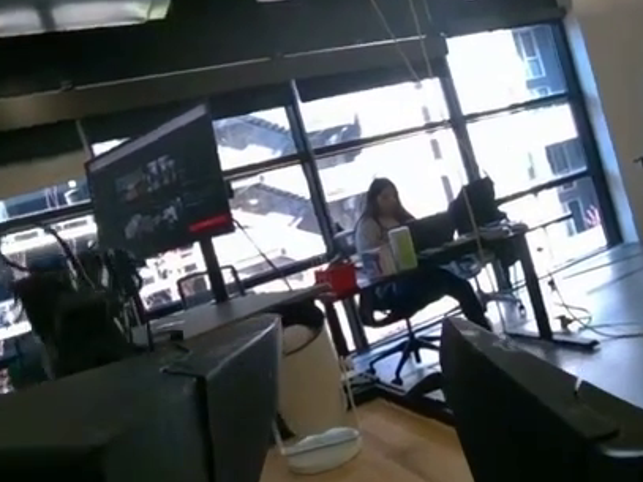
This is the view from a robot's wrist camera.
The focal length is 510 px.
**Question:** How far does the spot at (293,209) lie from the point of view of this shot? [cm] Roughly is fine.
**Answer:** 377 centimetres.

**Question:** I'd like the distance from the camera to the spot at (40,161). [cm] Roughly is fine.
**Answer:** 310 centimetres.

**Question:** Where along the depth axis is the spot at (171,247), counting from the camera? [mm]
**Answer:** 1282 millimetres.

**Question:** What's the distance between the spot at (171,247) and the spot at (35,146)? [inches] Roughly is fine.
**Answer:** 92 inches.

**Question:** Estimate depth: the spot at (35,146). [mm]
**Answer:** 3093 millimetres.

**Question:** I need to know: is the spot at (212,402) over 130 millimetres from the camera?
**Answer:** No.

